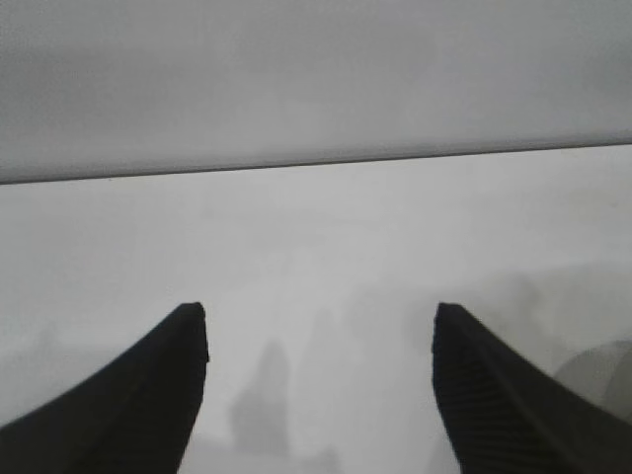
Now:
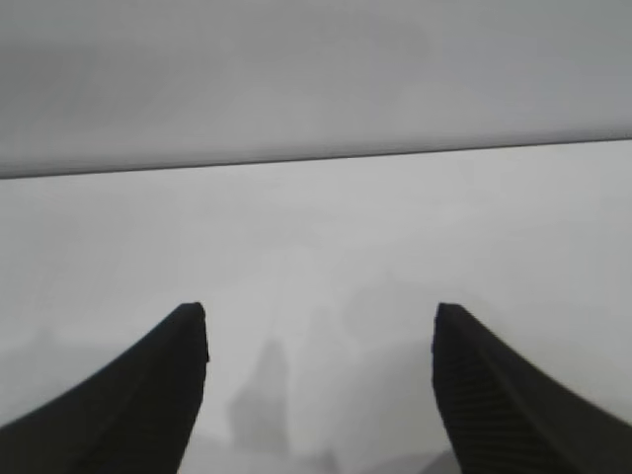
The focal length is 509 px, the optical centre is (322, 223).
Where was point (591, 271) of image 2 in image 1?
[593, 274]
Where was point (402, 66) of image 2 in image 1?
[402, 71]
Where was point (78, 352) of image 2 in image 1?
[82, 353]
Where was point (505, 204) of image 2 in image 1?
[506, 208]
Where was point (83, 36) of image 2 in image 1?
[88, 43]
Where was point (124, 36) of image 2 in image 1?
[128, 43]
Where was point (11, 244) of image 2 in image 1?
[18, 247]
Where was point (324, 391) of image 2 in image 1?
[325, 393]
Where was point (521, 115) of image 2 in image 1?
[523, 119]
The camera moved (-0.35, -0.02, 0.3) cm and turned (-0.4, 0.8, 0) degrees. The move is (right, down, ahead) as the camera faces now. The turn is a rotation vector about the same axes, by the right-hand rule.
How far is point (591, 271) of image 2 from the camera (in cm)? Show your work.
Match in image 1: (593, 274)
Lens distortion: small
Corrected for the turn = (593, 274) rotated by (0.4, -0.8, 0) degrees = (584, 270)
Shift in x = 584 - 591 = -7 px, too small to triangulate
Depth by eye ≈ 35.1 cm
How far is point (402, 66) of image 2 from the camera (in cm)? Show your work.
Match in image 1: (402, 71)
Lens distortion: small
Corrected for the turn = (402, 71) rotated by (0.4, -0.8, 0) degrees = (395, 67)
Shift in x = 395 - 402 = -7 px, too small to triangulate
Depth by eye ≈ 28.8 cm
